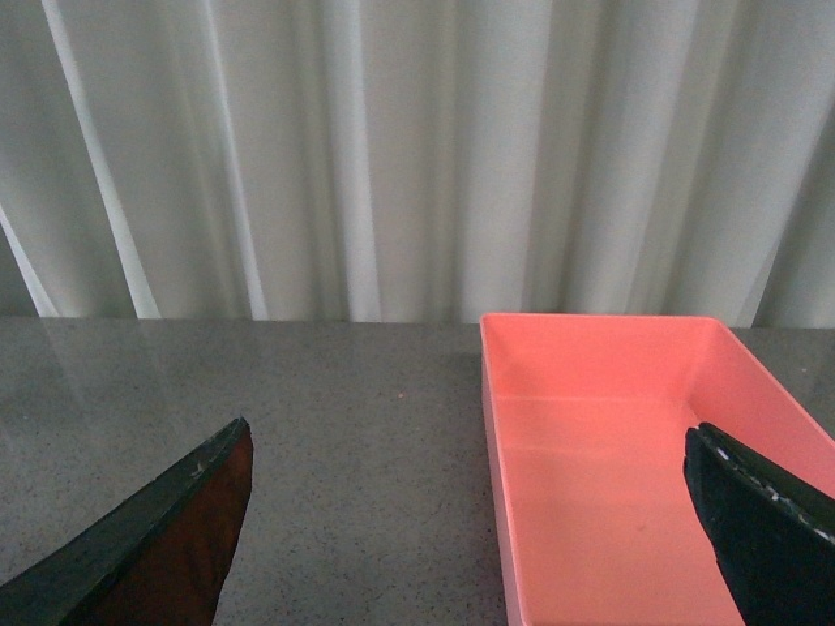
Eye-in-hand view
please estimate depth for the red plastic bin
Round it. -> 54 centimetres
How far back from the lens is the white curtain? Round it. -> 62 centimetres
